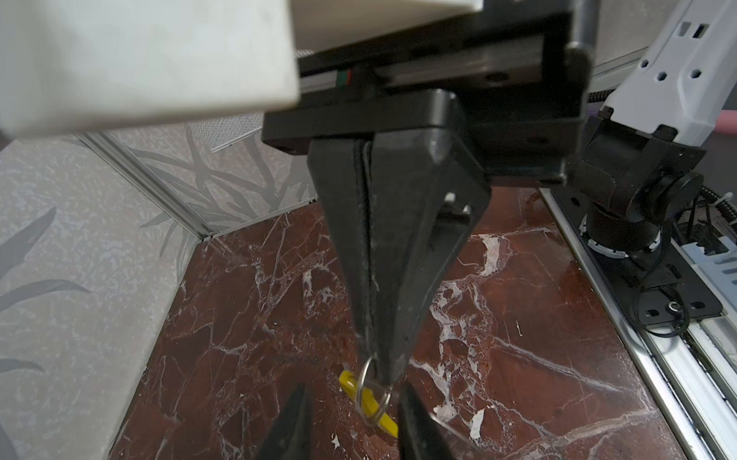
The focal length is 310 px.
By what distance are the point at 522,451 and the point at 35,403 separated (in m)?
0.645

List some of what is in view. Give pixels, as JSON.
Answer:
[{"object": "keyring", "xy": [359, 391]}]

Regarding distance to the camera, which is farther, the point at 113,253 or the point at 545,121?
the point at 113,253

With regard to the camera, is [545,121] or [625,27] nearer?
[545,121]

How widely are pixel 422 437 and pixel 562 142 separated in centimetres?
8.5

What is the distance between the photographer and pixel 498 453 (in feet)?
0.984

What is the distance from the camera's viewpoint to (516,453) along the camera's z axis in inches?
11.62

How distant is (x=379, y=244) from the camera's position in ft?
0.301

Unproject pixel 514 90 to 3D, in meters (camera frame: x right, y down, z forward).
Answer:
(0.040, -0.036, 0.087)

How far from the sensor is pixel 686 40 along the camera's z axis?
23.5cm

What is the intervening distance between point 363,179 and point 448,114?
29mm

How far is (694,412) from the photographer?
27.2 centimetres

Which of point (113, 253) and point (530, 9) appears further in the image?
point (113, 253)

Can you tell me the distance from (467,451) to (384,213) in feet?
1.035

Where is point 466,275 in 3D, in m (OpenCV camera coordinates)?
(0.128, 0.056, 0.418)

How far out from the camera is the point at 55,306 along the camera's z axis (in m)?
0.481

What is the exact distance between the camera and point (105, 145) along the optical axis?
0.590 metres

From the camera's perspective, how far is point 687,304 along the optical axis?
30.6 centimetres
